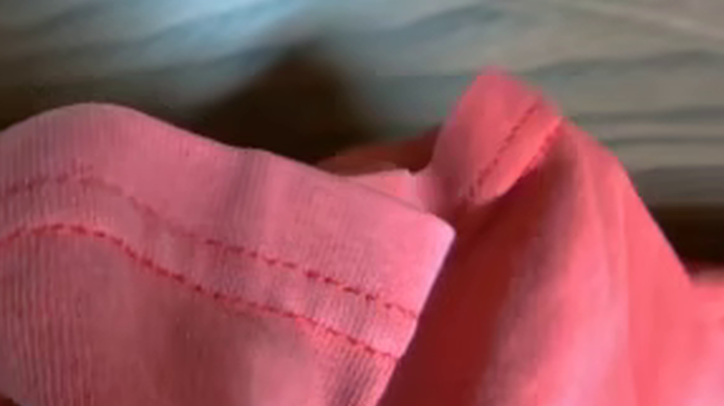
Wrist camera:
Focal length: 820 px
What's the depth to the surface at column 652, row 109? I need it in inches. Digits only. 11.5
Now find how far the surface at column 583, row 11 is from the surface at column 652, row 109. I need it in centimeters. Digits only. 4.5
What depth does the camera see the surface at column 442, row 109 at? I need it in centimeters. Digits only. 26.4
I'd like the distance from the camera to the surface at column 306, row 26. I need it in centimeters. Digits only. 23.8
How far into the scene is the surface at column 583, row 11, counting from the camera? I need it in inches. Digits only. 10.6
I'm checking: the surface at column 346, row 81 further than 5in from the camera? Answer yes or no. Yes.
